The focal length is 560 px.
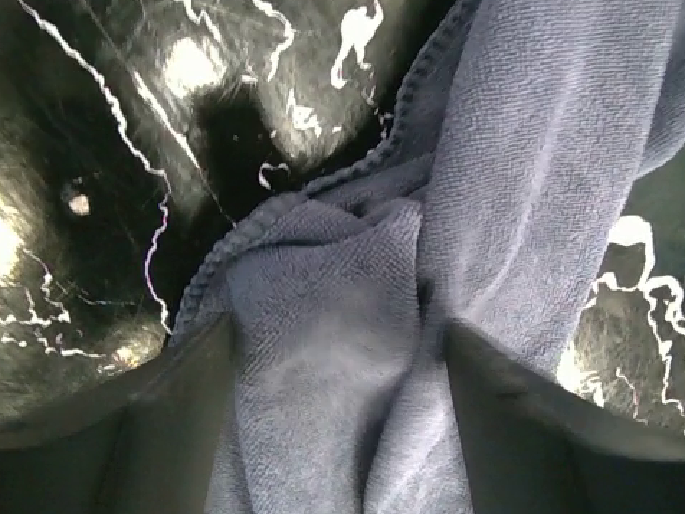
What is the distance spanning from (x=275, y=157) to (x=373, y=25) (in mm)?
43

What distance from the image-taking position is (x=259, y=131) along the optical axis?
0.480ft

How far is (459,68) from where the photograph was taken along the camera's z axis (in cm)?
13.4

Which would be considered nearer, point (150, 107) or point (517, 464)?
point (517, 464)

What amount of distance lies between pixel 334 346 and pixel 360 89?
6.9 centimetres

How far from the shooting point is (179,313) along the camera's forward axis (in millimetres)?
155

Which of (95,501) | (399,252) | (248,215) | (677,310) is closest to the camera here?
(95,501)

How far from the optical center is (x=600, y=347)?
0.230 metres

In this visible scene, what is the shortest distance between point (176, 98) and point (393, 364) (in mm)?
86

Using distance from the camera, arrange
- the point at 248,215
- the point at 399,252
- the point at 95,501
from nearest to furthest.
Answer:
the point at 95,501 < the point at 399,252 < the point at 248,215

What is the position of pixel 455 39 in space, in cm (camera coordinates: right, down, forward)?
(3.0, -5.9, 15.1)

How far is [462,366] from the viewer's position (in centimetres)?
11.7

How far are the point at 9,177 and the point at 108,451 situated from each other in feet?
0.291

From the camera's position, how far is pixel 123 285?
0.147m

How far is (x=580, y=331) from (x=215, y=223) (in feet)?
0.498

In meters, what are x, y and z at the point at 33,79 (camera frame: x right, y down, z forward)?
(-0.068, -0.039, 0.123)

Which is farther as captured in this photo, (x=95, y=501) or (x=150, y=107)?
(x=150, y=107)

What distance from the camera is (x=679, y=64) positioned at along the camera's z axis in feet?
0.580

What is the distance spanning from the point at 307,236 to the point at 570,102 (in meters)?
0.073

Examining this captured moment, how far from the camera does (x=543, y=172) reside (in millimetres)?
143

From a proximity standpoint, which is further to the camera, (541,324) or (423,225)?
(541,324)

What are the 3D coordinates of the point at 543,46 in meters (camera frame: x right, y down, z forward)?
(0.047, -0.049, 0.129)

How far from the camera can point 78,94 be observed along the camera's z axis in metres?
0.128
